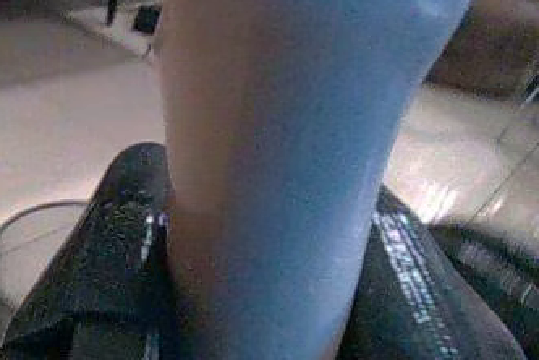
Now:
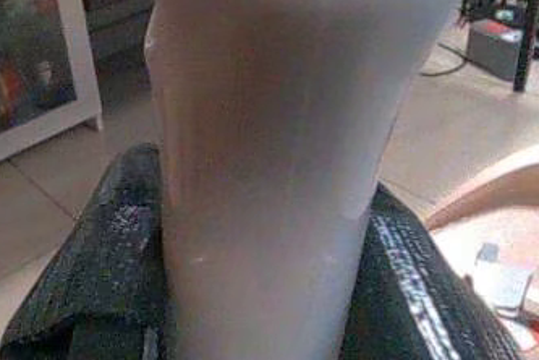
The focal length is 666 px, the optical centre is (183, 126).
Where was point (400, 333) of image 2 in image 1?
on the gripper
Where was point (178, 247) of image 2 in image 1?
on the gripper
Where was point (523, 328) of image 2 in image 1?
hidden
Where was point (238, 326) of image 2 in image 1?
moved
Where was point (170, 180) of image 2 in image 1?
on the gripper
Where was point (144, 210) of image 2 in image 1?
on the gripper
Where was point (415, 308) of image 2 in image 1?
on the gripper
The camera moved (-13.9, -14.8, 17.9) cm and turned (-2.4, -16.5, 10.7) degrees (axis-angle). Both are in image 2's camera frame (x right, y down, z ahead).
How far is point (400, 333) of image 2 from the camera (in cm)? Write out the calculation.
Match in image 1: it moves with the camera, so can't triangulate
Depth ≈ 6.2 cm
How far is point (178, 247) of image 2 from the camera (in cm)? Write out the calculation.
Match in image 1: it moves with the camera, so can't triangulate
Depth ≈ 6.5 cm
